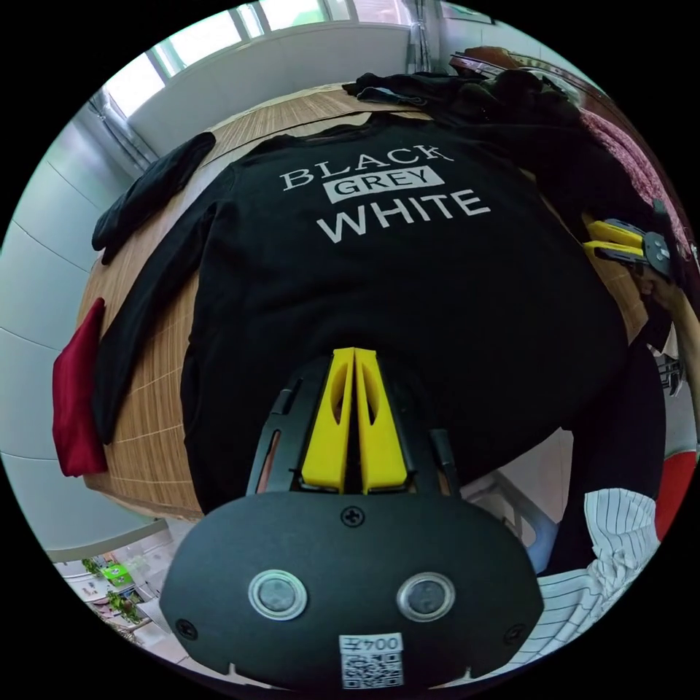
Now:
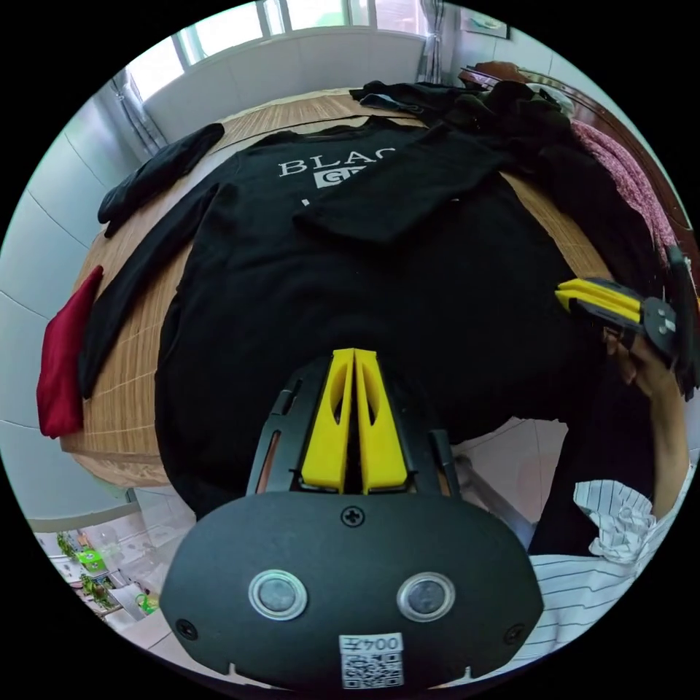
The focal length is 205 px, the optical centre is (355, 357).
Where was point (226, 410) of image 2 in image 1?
hidden
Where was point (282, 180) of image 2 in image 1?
[287, 195]
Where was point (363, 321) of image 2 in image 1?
[408, 368]
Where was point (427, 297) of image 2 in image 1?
[471, 333]
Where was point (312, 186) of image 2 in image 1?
[324, 201]
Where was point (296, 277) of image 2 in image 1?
[326, 320]
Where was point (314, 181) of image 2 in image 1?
[325, 194]
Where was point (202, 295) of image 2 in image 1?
[218, 345]
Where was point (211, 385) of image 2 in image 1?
[248, 449]
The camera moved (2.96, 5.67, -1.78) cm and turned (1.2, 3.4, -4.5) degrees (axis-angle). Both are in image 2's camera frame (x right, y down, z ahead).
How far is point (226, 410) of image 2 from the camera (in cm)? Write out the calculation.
Same point in image 1: hidden, so can't triangulate
Depth ≈ 18.3 cm
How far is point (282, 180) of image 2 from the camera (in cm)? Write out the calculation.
Same point in image 1: (287, 195)
Lens distortion: too large to triangulate
Depth ≈ 28.1 cm
